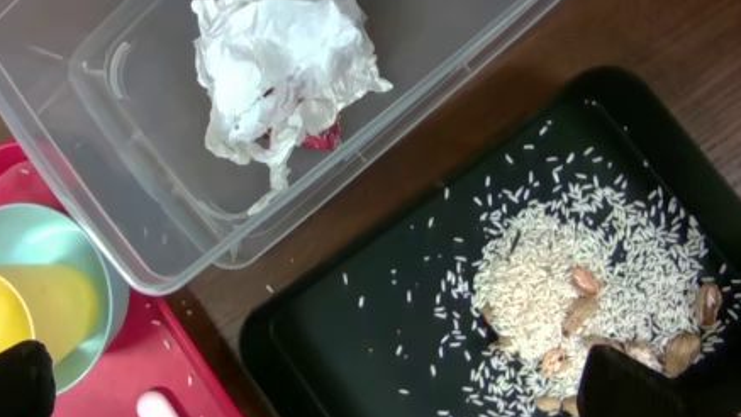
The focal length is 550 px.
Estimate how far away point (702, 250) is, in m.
0.32
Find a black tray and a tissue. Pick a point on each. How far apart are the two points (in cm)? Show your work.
Black tray: at (326, 366), depth ≈ 35.1 cm
Tissue: at (284, 48), depth ≈ 31.3 cm
Gap across the image ≈ 19.7 cm
Depth gap = 35.1 − 31.3 = 3.8 cm
Total distance = √(gap across the image² + depth gap²) = √(19.7² + 3.8²) = 20.1 cm
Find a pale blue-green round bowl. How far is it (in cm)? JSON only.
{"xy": [21, 234], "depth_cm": 36.1}
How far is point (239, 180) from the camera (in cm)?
35.8
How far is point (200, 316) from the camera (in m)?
0.36
